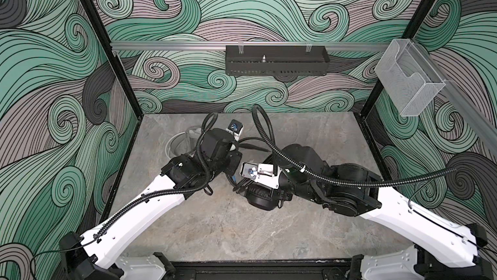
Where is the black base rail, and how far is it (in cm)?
(192, 278), 75.2 cm
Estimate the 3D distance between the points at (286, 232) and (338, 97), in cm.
73.6
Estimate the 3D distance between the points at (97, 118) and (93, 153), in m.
0.137
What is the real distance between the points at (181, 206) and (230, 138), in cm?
50.9
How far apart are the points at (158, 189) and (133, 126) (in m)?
0.884
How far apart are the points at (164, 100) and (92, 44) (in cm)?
39.7
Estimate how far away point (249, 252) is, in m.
0.813
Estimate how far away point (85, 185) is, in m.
0.856
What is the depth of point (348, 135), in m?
1.172
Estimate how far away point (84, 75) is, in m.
0.857
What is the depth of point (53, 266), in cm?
70.4
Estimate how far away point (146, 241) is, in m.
0.832
